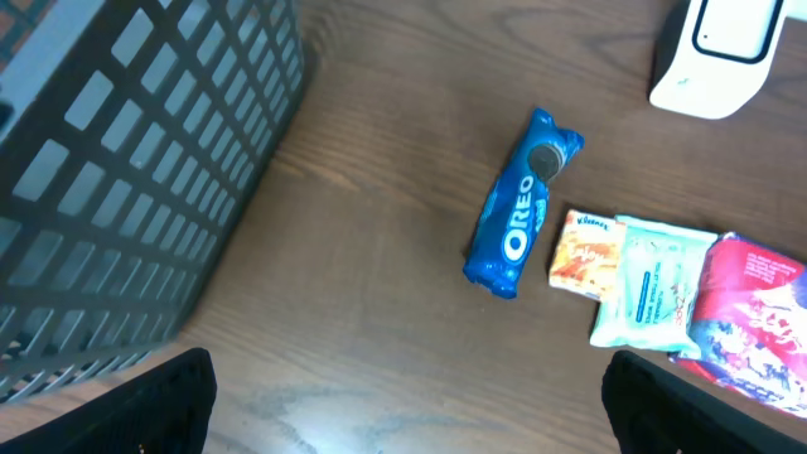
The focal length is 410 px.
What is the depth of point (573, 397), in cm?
36.8
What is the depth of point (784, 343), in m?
0.32
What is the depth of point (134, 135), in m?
0.21
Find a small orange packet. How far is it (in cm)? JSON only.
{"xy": [593, 235], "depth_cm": 37.0}
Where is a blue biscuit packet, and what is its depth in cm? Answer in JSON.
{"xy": [513, 213], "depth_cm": 38.1}
